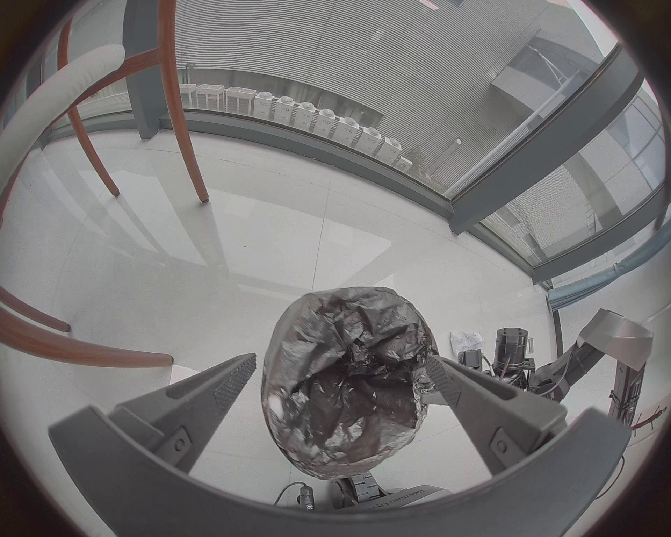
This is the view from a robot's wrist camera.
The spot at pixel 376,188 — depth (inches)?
Maybe 26.8 inches.

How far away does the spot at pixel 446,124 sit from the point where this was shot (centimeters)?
That's 46.8 centimeters.

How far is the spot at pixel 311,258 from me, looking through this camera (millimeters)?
It's 467 millimeters away.

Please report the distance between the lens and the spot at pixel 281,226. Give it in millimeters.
It's about 467 millimeters away.

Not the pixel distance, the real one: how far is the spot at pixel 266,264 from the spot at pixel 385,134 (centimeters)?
I'd say 60.0 centimeters.

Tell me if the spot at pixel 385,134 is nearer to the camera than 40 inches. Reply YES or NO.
YES

